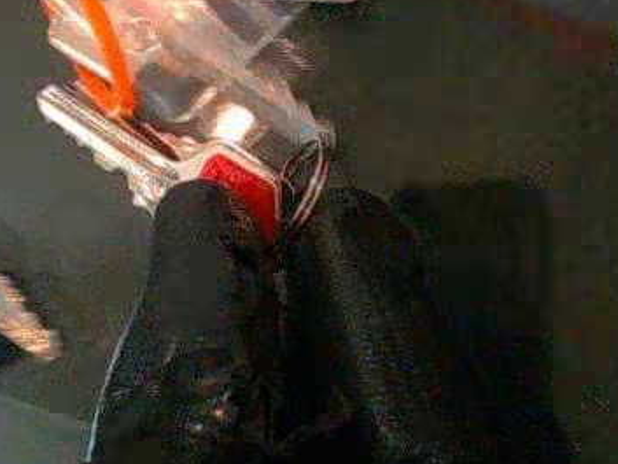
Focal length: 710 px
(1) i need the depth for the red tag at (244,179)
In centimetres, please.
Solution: 10.3 cm
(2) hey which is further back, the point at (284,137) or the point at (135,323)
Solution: The point at (284,137)
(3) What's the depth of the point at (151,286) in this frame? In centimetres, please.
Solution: 7.4 cm
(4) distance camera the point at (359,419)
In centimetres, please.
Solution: 6.3 cm
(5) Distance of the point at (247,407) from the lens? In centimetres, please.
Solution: 6.2 cm
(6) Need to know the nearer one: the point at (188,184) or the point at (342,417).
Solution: The point at (342,417)
